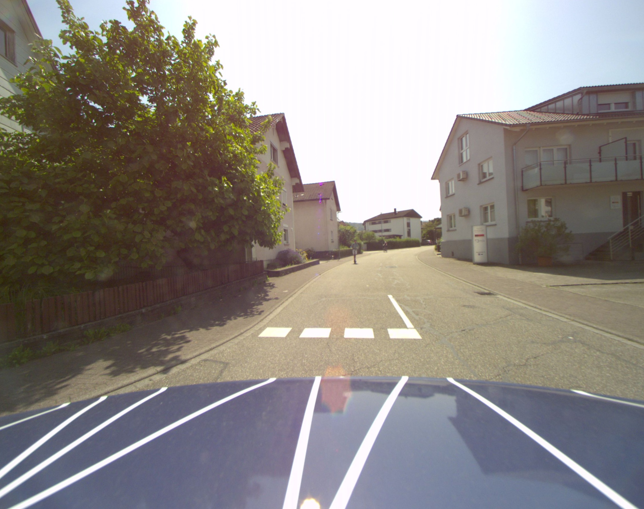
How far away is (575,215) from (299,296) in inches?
618

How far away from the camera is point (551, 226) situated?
1246 centimetres

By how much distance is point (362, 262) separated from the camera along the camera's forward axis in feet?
73.9

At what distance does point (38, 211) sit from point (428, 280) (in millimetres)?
12750

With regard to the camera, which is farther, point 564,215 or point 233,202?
point 564,215

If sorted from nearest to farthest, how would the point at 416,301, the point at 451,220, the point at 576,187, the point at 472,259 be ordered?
the point at 416,301 < the point at 576,187 < the point at 472,259 < the point at 451,220

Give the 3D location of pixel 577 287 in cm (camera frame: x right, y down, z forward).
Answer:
(819, 105, 841)

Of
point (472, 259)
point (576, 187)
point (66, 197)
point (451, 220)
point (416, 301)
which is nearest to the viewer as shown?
point (66, 197)

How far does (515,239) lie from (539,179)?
3172 mm

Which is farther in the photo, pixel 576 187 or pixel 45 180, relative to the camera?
pixel 576 187

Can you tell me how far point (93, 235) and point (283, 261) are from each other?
10442 millimetres

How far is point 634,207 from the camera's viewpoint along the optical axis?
1390 cm

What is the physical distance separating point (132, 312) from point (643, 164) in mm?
21278

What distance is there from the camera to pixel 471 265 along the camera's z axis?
15.9 meters

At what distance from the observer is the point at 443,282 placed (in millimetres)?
10839

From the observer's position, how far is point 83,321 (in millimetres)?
4209

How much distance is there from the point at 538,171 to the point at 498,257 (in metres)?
4.81

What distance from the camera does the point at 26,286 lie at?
5.90m

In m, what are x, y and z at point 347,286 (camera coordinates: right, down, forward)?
(1.05, 1.29, 10.67)

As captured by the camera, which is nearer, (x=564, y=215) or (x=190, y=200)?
(x=190, y=200)

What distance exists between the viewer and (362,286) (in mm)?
10515

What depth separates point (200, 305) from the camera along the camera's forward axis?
22.2 ft

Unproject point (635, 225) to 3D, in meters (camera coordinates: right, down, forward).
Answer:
(16.78, -1.57, 13.99)
